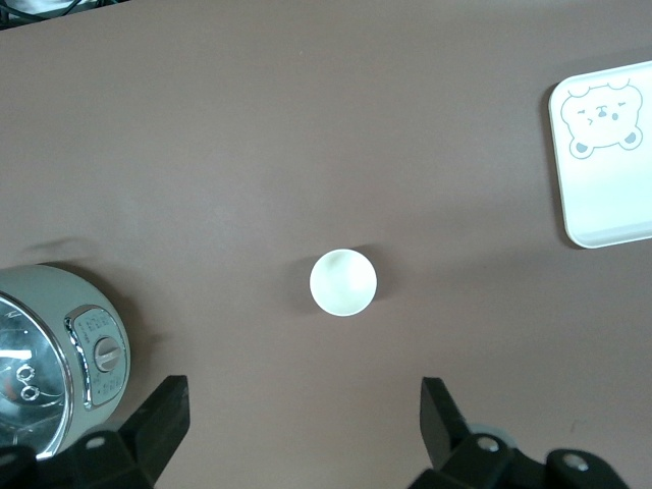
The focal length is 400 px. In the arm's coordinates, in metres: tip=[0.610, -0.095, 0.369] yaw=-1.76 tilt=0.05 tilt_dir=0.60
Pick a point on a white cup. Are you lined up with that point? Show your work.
White cup: at (342, 275)
Going straight down, the gripper lands at: (331, 284)
Error right in the image ≈ 0.015 m
Error up in the image ≈ 0.009 m
Image right, in the arm's axes = (cos(yaw), sin(yaw)) = (cos(-1.76), sin(-1.76)) = (-0.188, -0.982)
Image up, in the arm's axes = (-sin(yaw), cos(yaw)) = (0.982, -0.188)
Move = error right * image right + error up * image up = 0.015 * (-0.188, -0.982) + 0.009 * (0.982, -0.188) = (0.006, -0.016) m
Goal = tip + move = (0.610, -0.095) + (0.006, -0.016) = (0.616, -0.111) m
Distance to move = sqrt(0.006^2 + (-0.016)^2) = 0.017 m
Lined up (within 0.02 m)? 0.017 < 0.02, so yes
